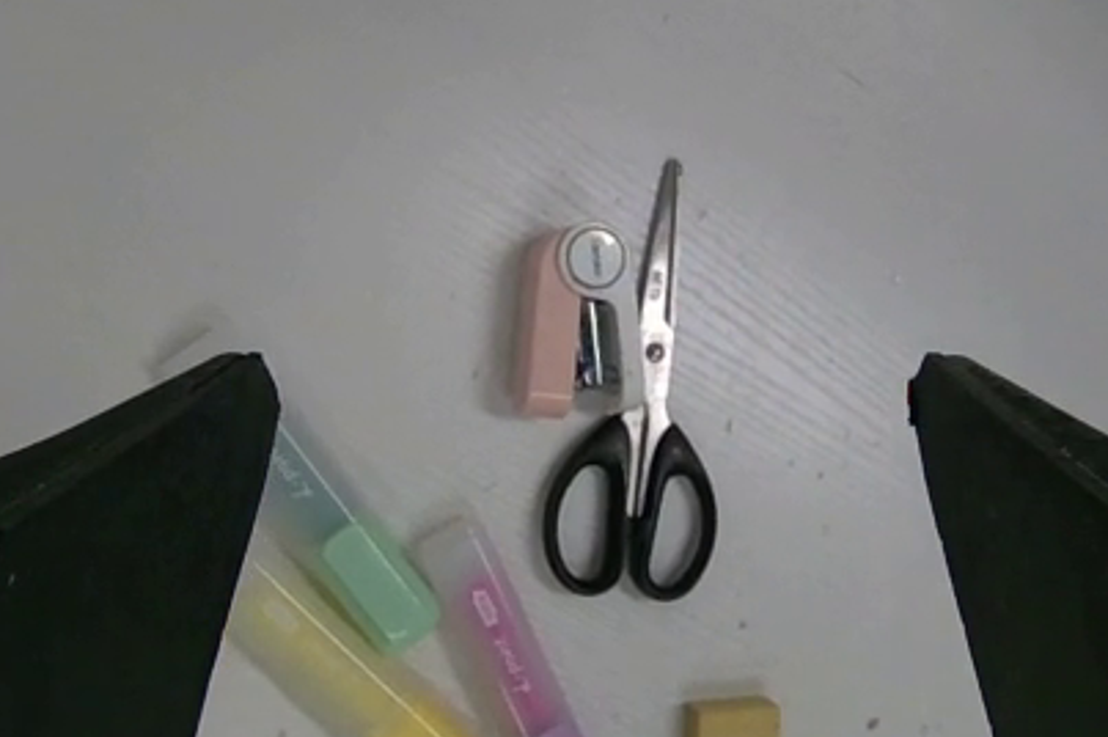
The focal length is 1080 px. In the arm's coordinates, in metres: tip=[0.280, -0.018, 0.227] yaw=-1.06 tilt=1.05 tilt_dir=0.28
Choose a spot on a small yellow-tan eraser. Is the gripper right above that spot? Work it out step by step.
Small yellow-tan eraser: pixel (727, 732)
Where the gripper would land: (366, 383)
Gap right in the picture ≈ 0.127 m
Gap up in the picture ≈ -0.124 m
Picture right, in the arm's axes = (cos(yaw), sin(yaw)) = (cos(-1.06), sin(-1.06)) = (0.489, -0.872)
Picture up, in the arm's axes = (-sin(yaw), cos(yaw)) = (0.872, 0.489)
Move = gap right · picture right + gap up · picture up = 0.127 · (0.489, -0.872) + (-0.124) · (0.872, 0.489) = (-0.046, -0.171) m
Goal = tip + move = (0.280, -0.018) + (-0.046, -0.171) = (0.234, -0.189) m
Length of the move = √((-0.046)² + (-0.171)²) = 0.177 m
Lined up (within 0.02 m)? 0.177 ≥ 0.02, so no
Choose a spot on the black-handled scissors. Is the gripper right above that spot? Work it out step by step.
Black-handled scissors: pixel (641, 452)
Where the gripper would land: (366, 383)
Gap right in the picture ≈ 0.096 m
Gap up in the picture ≈ -0.025 m
Picture right, in the arm's axes = (cos(yaw), sin(yaw)) = (cos(-1.06), sin(-1.06)) = (0.489, -0.872)
Picture up, in the arm's axes = (-sin(yaw), cos(yaw)) = (0.872, 0.489)
Move = gap right · picture right + gap up · picture up = 0.096 · (0.489, -0.872) + (-0.025) · (0.872, 0.489) = (0.025, -0.096) m
Goal = tip + move = (0.280, -0.018) + (0.025, -0.096) = (0.305, -0.114) m
Length of the move = √(0.025² + (-0.096)²) = 0.099 m
Lined up (within 0.02 m)? 0.099 ≥ 0.02, so no
